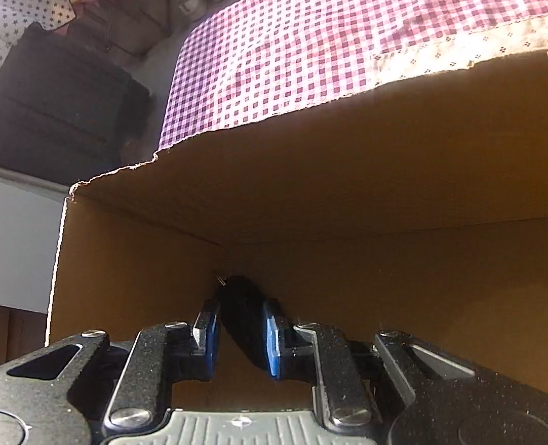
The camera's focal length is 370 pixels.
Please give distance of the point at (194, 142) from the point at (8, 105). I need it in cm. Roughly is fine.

95 cm

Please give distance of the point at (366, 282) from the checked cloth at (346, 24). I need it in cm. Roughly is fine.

17 cm

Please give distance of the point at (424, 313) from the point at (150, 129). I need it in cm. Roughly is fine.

114 cm

